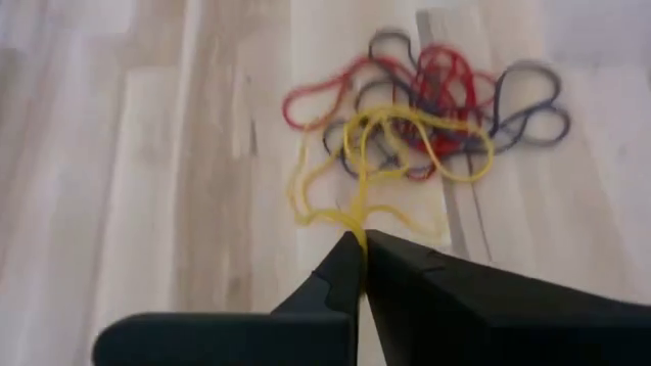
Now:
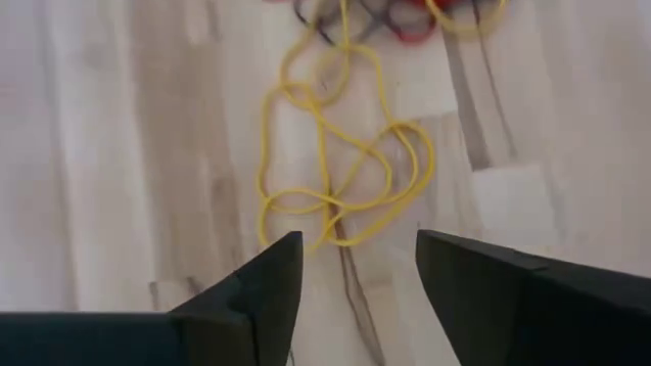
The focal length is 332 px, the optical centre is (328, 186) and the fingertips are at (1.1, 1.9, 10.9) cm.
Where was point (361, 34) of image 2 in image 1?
[376, 169]
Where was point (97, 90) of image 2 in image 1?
[147, 183]
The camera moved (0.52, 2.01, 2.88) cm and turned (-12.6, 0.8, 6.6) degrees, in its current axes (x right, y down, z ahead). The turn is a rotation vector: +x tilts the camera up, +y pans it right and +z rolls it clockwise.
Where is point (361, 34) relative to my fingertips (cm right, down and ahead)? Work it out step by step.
Same point in image 1: (376, 169)
Lens distortion: small
Without the rotation = (376, 169) rotated by (12.6, -0.8, -6.6) degrees = (366, 89)
Disparity in y = 89 - 34 = 55 px
Pixels from centre = 89 - 186 = -97 px
Depth = (focal length * move down - pixels from centre * move ahead) / disparity = (332 * 2.01 - (-97) * 2.88) / 55 = (667.32 - (-279.36)) / 55 = 946.68 / 55 = 17.2 cm
Right of the camera = (x - centre x) * depth / focal length = (361 - 328) * 17.2 / 332 = 1.7 cm
Down from the camera = (y - centre y) * depth / focal length = (34 - 186) * 17.2 / 332 = -7.9 cm
From the fingertips = (right, down, depth) - fingertips = (1.7, -7.9, 17.2) - (1.1, 1.9, 10.9) = (0.6, -9.8, 6.3) cm
Between the fingers? no
